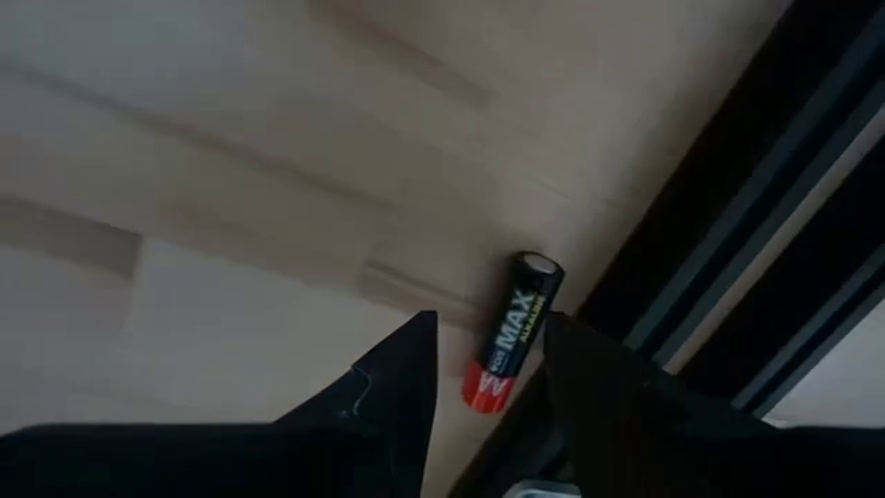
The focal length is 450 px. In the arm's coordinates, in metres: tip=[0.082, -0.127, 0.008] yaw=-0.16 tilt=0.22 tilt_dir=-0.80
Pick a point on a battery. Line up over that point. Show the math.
Battery: pixel (535, 271)
Going straight down, the gripper lands at: (471, 283)
Gap right in the image: about 0.016 m
Gap up in the image: about 0.006 m
Image right, in the arm's axes = (cos(yaw), sin(yaw)) = (cos(-0.16), sin(-0.16)) = (0.987, -0.159)
Image up, in the arm's axes = (-sin(yaw), cos(yaw)) = (0.159, 0.987)
Move = gap right * image right + gap up * image up = 0.016 * (0.987, -0.159) + 0.006 * (0.159, 0.987) = (0.017, 0.003) m
New position = tip + move = (0.082, -0.127) + (0.017, 0.003) = (0.099, -0.124) m
Length of the move = sqrt(0.017^2 + 0.003^2) = 0.017 m
Already lined up (within 0.02 m)? 0.017 < 0.02, so yes
